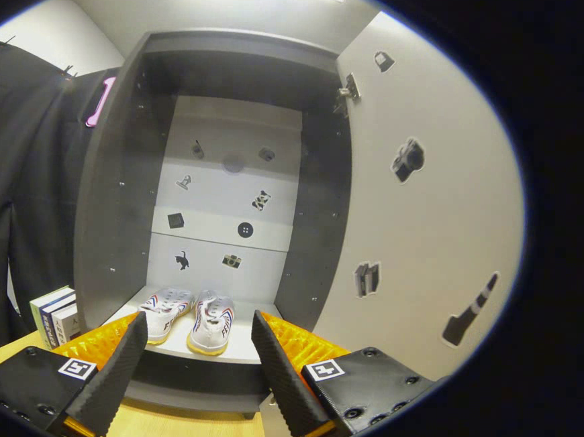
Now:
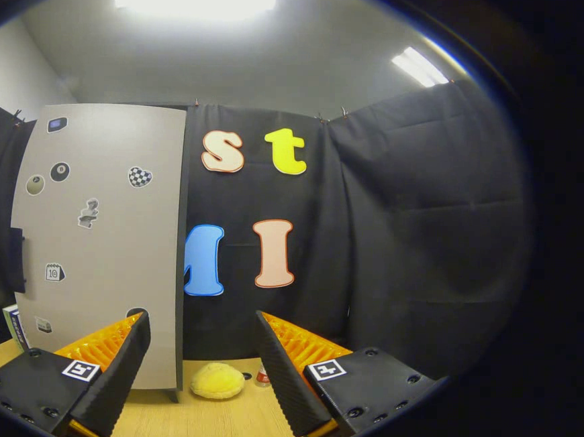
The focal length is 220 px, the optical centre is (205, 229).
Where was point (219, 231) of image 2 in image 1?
hidden
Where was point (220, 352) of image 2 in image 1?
hidden
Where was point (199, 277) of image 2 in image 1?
hidden
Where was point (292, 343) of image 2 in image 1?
on the gripper
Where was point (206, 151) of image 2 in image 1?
hidden
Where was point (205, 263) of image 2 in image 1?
hidden
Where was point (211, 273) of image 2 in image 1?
hidden
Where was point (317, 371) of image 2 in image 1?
on the gripper
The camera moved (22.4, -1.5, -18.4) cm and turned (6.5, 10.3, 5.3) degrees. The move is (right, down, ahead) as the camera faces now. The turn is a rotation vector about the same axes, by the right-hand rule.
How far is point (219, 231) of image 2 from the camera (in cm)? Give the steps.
Same point in image 1: hidden, so can't triangulate
Depth ≈ 80.1 cm
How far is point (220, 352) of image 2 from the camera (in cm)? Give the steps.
Same point in image 1: hidden, so can't triangulate
Depth ≈ 73.7 cm
